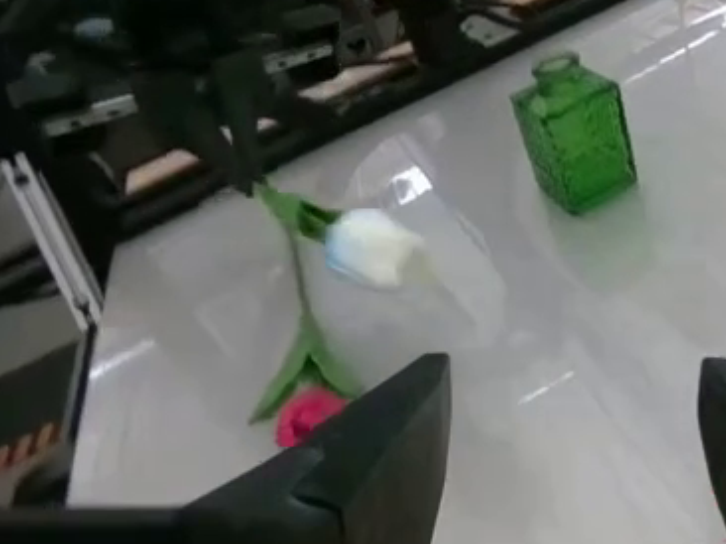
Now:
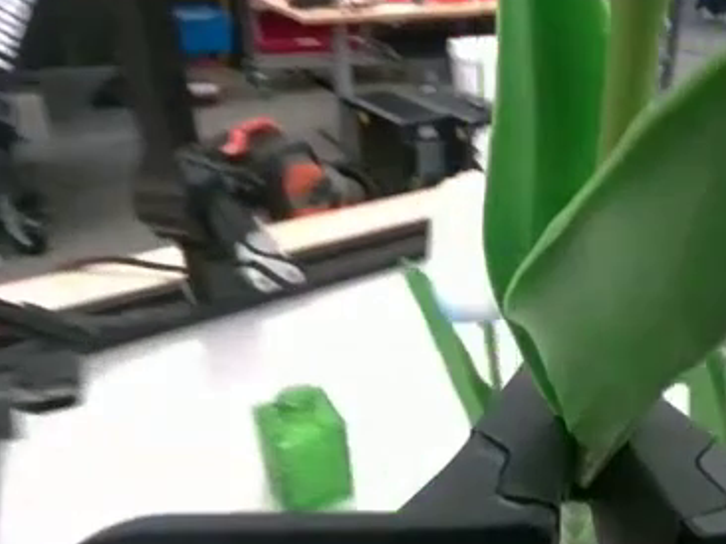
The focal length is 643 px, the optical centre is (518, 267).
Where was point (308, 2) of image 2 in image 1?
out of view
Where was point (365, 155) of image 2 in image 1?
out of view
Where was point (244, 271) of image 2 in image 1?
[470, 22]
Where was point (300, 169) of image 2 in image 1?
hidden
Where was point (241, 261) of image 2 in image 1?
[461, 15]
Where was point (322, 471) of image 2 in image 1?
[600, 149]
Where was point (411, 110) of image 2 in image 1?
out of view
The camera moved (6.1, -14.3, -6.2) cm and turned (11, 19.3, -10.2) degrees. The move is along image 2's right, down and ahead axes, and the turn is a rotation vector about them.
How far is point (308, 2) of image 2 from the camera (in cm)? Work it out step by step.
Match in image 1: out of view, so can't triangulate
Depth by eye ≈ 298.9 cm
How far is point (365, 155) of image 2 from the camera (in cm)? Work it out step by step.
Match in image 1: out of view, so can't triangulate
Depth by eye ≈ 261.0 cm
